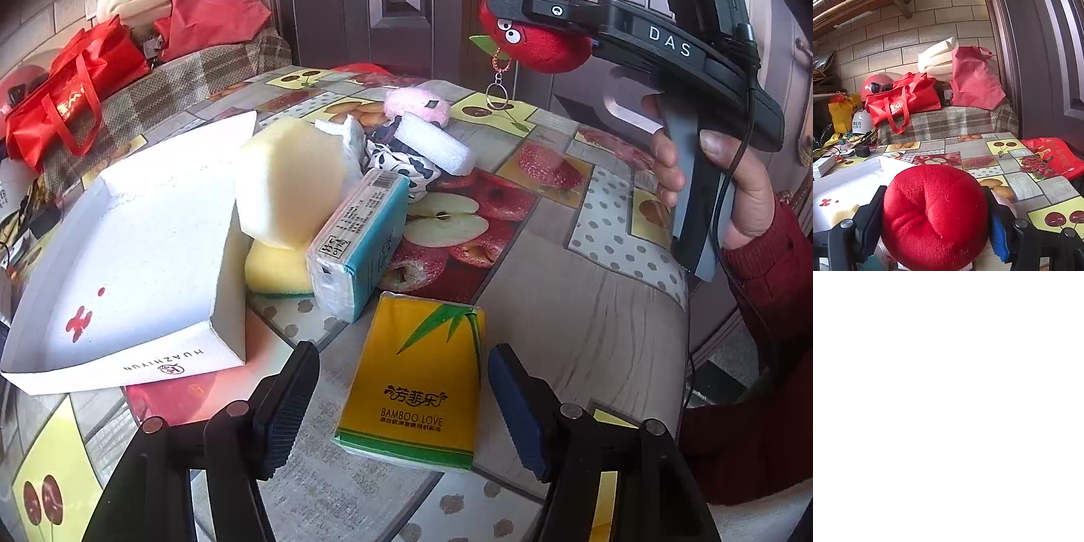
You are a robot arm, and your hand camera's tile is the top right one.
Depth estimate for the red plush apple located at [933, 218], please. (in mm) Depth: 79 mm.
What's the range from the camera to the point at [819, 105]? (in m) 1.16 m from the camera.
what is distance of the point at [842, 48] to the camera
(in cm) It's about 114 cm away.
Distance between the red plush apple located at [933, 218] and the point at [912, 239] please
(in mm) That's roughly 15 mm.
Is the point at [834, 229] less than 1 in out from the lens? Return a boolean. False
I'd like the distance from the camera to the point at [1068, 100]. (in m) 0.64 m, roughly.
